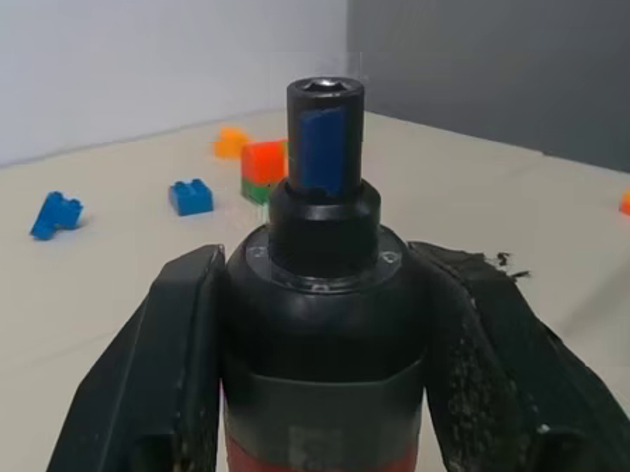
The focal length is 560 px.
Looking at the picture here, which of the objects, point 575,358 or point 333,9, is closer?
point 575,358

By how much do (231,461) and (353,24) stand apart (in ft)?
3.002

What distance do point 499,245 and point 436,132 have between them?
333mm

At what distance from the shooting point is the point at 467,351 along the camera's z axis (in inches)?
2.88

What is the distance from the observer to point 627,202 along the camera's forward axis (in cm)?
48.4

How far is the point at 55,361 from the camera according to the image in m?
0.284

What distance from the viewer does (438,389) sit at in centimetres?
8.4

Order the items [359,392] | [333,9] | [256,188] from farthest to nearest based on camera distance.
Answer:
[333,9], [256,188], [359,392]

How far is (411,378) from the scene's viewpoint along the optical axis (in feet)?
0.275

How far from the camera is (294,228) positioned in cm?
8.0

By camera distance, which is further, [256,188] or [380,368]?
[256,188]

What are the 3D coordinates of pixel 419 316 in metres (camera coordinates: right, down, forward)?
(0.015, 0.012, 0.083)

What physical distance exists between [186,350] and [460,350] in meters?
0.036

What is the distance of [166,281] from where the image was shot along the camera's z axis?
78mm

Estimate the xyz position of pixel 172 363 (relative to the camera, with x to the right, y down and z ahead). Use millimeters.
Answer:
(-17, 15, 65)

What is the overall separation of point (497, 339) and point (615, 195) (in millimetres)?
528

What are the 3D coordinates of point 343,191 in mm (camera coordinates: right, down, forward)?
(4, -6, 80)

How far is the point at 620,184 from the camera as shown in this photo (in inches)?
21.89

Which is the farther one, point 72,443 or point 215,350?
point 215,350

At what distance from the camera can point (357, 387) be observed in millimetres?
79

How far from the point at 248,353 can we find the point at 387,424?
23mm

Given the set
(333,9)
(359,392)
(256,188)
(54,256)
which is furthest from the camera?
(333,9)

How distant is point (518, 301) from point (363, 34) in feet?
2.986
